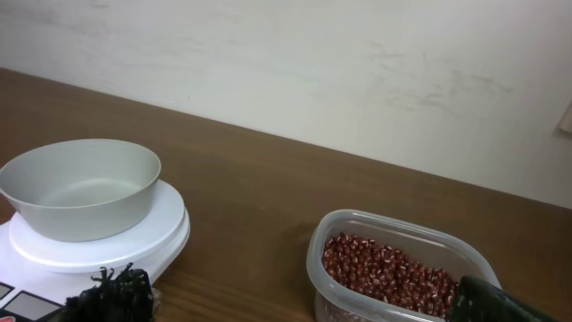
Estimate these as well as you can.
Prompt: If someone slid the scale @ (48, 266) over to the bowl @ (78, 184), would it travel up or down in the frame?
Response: Up

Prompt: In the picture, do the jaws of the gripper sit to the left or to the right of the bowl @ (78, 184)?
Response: Right

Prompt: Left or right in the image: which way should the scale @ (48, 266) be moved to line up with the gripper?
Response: Right

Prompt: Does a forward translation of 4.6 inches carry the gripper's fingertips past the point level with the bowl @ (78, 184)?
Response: No

